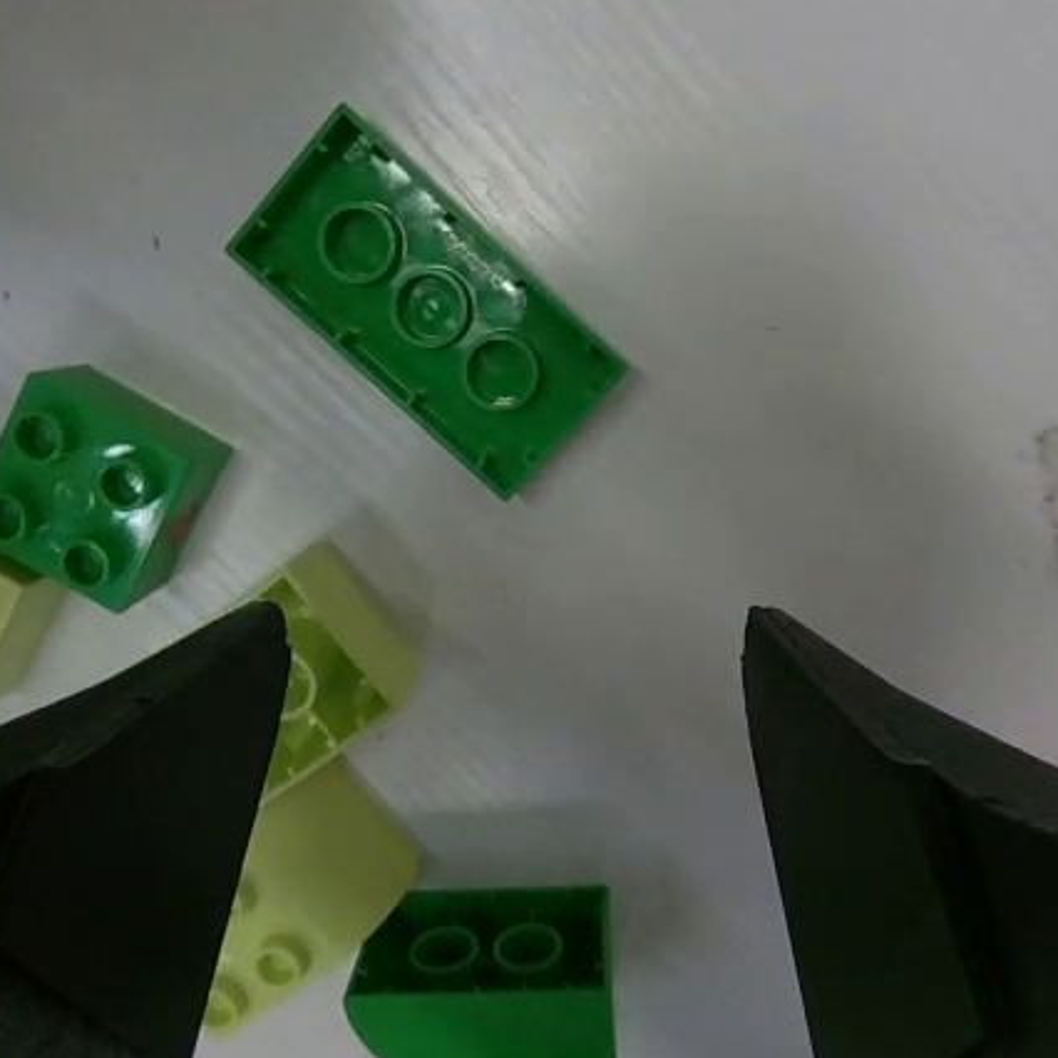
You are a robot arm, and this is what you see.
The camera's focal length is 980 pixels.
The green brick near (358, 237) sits 16.3 cm from the camera.
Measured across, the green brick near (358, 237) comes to 3.1 cm.
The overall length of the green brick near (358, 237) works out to 6.3 cm.
